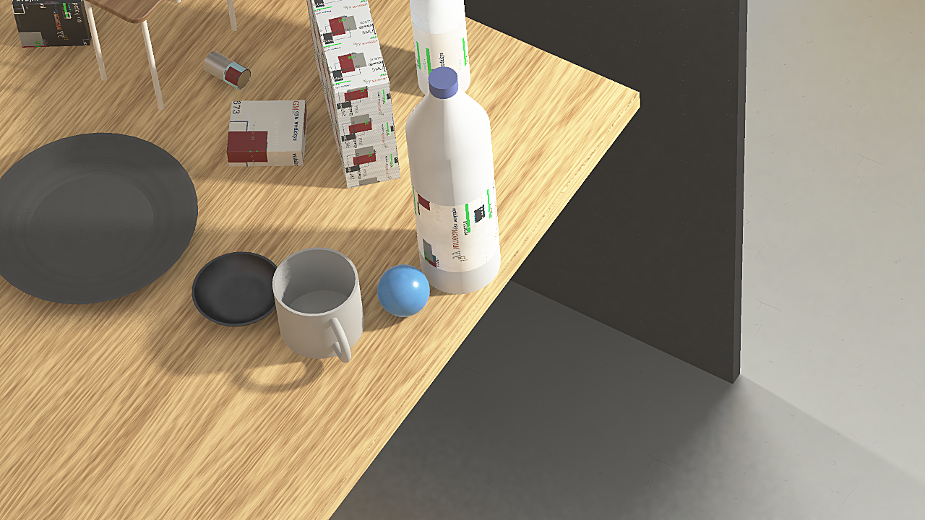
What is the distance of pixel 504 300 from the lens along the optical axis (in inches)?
177.93

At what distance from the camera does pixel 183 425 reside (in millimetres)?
3397

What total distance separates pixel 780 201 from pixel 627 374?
1.223 ft

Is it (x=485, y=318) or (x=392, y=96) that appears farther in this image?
(x=485, y=318)

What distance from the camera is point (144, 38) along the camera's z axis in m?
3.566

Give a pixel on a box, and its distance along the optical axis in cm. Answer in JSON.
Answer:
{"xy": [51, 22], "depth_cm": 369.7}

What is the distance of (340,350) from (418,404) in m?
1.014

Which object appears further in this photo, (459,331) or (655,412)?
(655,412)

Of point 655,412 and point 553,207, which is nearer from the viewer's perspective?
point 553,207

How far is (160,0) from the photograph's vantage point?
3.539m

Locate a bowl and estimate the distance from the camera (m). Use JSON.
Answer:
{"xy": [235, 289], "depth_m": 3.497}

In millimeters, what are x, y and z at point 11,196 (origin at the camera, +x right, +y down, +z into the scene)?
(-504, -72, 3583)

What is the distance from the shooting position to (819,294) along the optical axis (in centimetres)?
449.5

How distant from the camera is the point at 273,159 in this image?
11.794 ft

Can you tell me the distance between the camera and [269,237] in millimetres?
3543

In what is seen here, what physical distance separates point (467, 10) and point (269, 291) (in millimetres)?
747

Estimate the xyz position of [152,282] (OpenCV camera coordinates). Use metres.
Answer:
(-0.338, 0.024, 3.491)

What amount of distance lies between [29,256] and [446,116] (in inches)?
21.62

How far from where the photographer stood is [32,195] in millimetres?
3589
